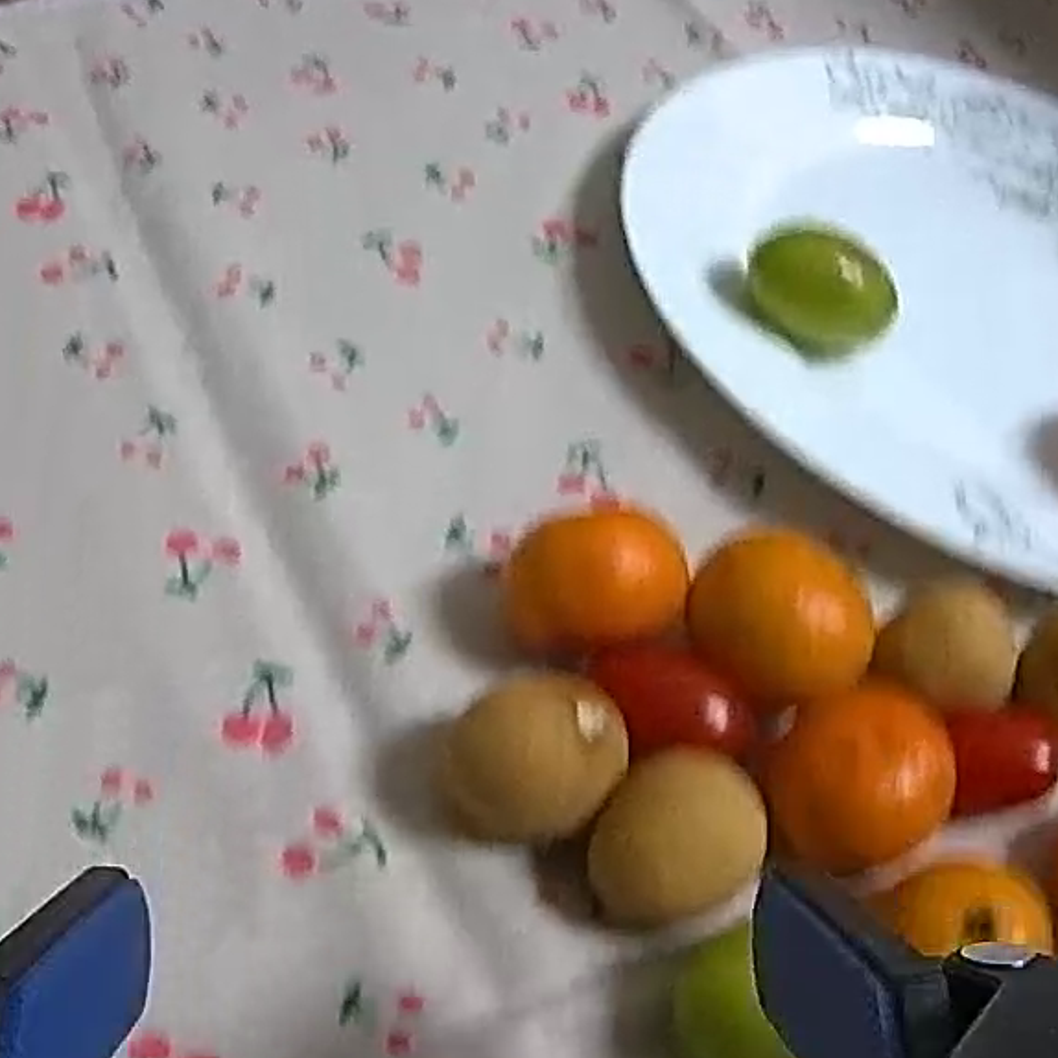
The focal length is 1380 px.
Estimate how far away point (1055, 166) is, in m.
0.370
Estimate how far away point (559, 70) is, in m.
0.378
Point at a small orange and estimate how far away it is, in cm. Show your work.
Position in the image: (599, 579)
Opposite edges: (504, 596), (686, 560)
Apparent span = sqrt((686 - 504)^2 + (596 - 560)^2) = 186 px
True span: about 3.3 cm
Depth = focal length * true span / apparent span = 1380 * 3.3 / 186 = 24.5 cm
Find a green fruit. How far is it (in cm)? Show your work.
Position in the image: (815, 281)
Opposite edges: (758, 245), (881, 332)
Apparent span = sqrt((881 - 758)^2 + (332 - 245)^2) = 151 px
True span: about 3.4 cm
Depth = focal length * true span / apparent span = 1380 * 3.4 / 151 = 31.1 cm
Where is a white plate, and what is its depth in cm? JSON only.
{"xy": [979, 188], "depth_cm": 36.3}
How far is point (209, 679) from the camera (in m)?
0.242
